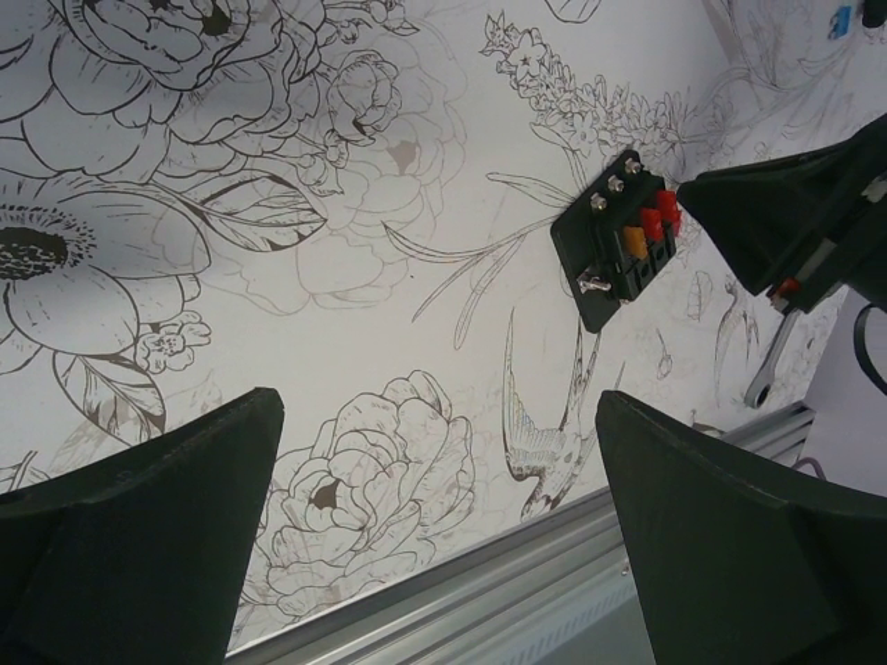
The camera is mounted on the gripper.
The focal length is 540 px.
Query: Measure the sideways offset of the thin red fuse located at (667,200) from the jaws. Use cm. No need to be exact. Spell it out.
Result: Right thirteen centimetres.
Query: In which lateral direction, left or right, does the yellow fuse located at (635,243) sit relative to the gripper?
Result: Right.
Query: How far ahead along the tool axis is the thin red fuse located at (667,200) from the TCP in cm? No need to be exact. Spell it out.
Result: Sixteen centimetres.
Query: How much reach is still needed along the approach axis to get level with the yellow fuse located at (635,243) in cm? No need to be exact. Spell it out.
Result: Thirteen centimetres.
